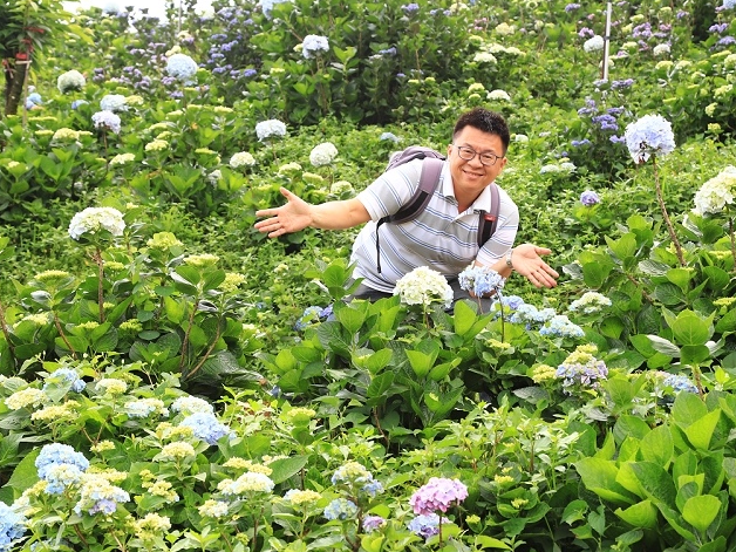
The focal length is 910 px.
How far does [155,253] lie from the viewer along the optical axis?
3.46 m

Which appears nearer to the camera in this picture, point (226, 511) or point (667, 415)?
point (226, 511)

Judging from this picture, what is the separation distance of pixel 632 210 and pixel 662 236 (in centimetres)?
85

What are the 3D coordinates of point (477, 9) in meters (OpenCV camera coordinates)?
(1.25, -3.04, 10.40)

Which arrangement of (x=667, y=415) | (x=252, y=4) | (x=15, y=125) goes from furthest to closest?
(x=252, y=4), (x=15, y=125), (x=667, y=415)

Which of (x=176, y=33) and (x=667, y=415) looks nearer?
(x=667, y=415)

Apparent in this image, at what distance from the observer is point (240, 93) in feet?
27.8

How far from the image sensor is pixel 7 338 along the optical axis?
10.8ft

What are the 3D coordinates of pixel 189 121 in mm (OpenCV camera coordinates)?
(-1276, -1104, 6539)

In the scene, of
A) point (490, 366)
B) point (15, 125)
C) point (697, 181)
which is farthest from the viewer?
point (15, 125)

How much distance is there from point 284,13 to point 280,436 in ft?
20.7

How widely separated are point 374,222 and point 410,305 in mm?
806

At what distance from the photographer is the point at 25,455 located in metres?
2.62

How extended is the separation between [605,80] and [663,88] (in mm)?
650

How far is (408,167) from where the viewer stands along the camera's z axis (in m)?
3.81

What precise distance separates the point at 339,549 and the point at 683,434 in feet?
2.87

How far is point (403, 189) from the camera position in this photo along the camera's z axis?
376cm

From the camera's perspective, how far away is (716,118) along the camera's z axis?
6.56 metres

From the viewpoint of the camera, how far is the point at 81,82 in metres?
7.65

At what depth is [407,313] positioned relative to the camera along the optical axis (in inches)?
132

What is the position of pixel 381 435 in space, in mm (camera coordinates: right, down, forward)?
(41, 485, 2769)

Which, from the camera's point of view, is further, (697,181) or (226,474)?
(697,181)

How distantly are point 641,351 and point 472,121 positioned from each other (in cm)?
119
